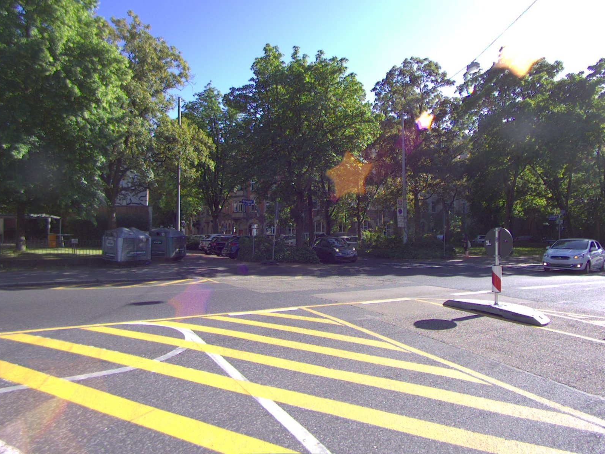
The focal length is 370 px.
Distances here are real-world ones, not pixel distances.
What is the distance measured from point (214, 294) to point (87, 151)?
11.7 m

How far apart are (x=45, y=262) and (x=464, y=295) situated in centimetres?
1537

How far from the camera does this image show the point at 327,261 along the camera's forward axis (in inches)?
808

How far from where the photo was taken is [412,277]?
1286 centimetres

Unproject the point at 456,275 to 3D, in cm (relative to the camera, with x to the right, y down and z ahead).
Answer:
(558, 170, 1374)

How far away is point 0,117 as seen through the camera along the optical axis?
14.2 metres

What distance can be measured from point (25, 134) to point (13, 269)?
5301 mm

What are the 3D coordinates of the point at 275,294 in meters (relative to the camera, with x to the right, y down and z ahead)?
(-0.67, 1.57, 8.97)

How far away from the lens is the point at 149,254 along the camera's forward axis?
58.8 ft

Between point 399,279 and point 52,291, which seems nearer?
point 52,291

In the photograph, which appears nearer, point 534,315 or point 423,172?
point 534,315

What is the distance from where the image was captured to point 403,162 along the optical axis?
1149 inches

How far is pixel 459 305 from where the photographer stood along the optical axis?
303 inches

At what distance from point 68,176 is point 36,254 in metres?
3.53

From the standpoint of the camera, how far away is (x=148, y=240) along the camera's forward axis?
16.4 meters

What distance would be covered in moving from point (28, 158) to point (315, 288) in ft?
44.8

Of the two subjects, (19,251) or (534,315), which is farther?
(19,251)

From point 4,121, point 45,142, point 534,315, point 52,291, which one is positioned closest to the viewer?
point 534,315

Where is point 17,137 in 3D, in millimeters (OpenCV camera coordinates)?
(-11017, -3310, 14022)

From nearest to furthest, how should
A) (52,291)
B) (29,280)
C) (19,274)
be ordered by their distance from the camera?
(52,291)
(29,280)
(19,274)

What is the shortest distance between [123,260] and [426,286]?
1221 centimetres

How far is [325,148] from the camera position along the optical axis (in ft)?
54.9

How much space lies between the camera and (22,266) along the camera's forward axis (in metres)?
14.2
